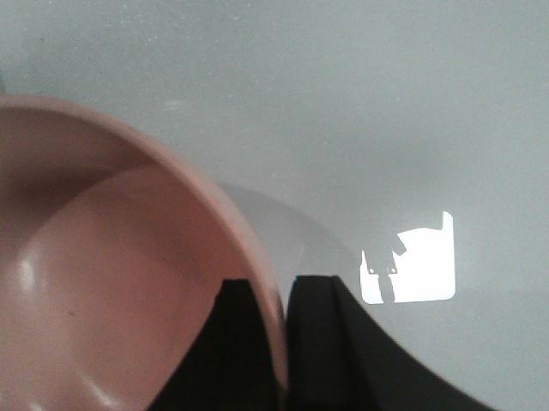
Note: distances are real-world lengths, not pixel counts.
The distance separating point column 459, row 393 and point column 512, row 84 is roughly 12.5 centimeters.
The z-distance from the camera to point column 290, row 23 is 15.6 centimeters.
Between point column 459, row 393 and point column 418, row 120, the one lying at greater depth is point column 418, row 120.
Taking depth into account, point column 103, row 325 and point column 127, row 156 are 6.4 centimeters apart.
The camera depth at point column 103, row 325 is 15.5 centimeters.
